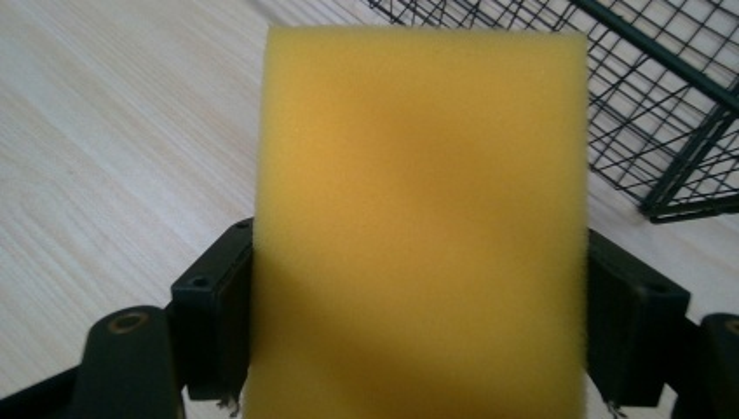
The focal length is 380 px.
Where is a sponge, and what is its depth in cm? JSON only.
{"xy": [419, 227], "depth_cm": 7.4}
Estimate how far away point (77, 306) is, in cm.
17.6
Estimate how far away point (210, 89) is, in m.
0.188
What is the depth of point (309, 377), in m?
0.076
